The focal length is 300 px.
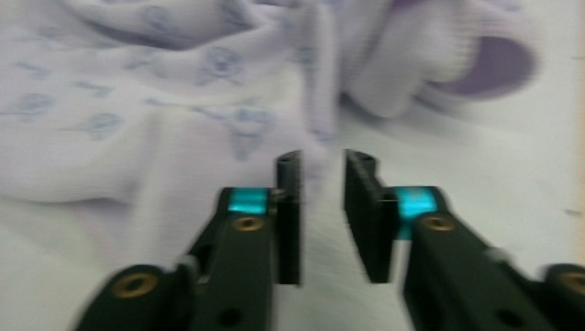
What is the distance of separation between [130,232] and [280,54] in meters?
0.108

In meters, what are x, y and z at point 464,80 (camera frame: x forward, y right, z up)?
(0.152, 0.088, 0.043)

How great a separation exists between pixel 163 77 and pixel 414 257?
0.176 meters

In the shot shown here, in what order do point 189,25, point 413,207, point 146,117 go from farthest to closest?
1. point 189,25
2. point 146,117
3. point 413,207

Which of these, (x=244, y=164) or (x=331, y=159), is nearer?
(x=244, y=164)

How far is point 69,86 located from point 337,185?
18.0 centimetres

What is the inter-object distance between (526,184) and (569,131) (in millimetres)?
50

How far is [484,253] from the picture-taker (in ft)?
0.199

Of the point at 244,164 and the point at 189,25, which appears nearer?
the point at 244,164

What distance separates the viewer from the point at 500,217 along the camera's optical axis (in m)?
0.133

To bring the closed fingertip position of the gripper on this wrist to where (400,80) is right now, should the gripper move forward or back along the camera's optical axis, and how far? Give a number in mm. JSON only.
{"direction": "forward", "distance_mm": 34}

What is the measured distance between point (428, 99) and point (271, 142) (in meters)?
0.110

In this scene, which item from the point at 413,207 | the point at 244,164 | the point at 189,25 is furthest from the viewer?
the point at 189,25

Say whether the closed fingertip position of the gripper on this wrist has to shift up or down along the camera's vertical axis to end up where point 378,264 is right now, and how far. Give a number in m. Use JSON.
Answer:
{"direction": "down", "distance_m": 0.020}

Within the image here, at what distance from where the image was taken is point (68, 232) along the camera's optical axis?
0.132 meters

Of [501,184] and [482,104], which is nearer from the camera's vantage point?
[501,184]

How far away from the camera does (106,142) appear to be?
0.526ft

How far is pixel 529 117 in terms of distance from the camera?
0.167 metres

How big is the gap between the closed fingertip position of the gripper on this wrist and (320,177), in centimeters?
2.8

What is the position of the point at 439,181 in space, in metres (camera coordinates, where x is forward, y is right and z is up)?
(0.144, 0.071, -0.008)

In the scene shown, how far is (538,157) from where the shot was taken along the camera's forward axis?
15.1 centimetres

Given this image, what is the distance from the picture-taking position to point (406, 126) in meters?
0.164

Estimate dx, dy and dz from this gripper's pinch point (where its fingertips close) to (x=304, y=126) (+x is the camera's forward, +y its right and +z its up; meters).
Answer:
(0.009, -0.004, 0.022)

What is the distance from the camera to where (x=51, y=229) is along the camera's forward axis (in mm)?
133

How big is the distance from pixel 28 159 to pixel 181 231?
11.6 centimetres

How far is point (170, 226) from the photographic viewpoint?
0.348 ft

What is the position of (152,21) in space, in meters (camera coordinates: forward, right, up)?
(0.200, -0.094, 0.097)
